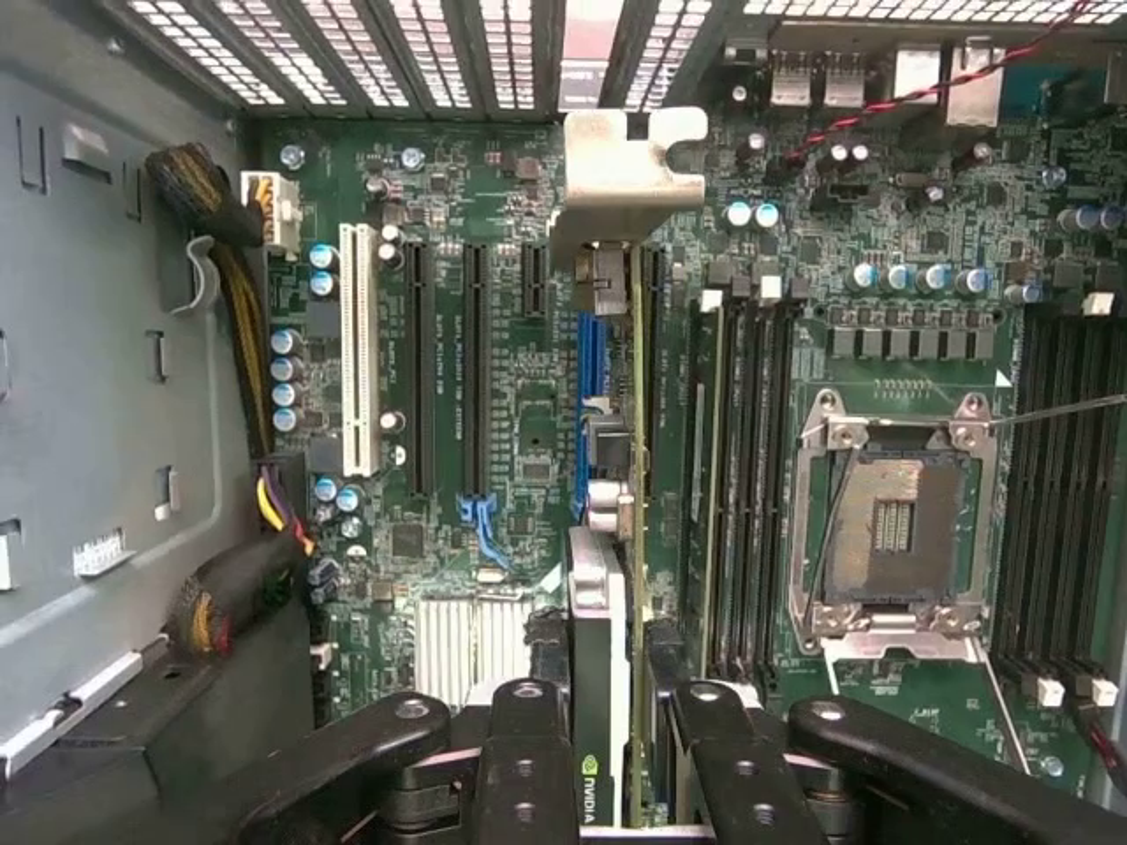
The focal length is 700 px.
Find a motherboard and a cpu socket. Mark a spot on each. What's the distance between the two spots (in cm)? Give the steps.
Motherboard: pixel (851, 307), depth: about 25.1 cm
Cpu socket: pixel (898, 488), depth: about 25.8 cm
Difference in the image plane: about 7.0 cm
Depth difference = 25.8 - 25.1 = 0.7 cm
Distance = sqrt(difference in the image plane^2 + depth difference^2) = sqrt(7.0^2 + 0.7^2) = 7.0 cm
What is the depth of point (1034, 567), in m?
0.260
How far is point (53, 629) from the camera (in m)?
0.150
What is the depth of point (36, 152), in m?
0.143
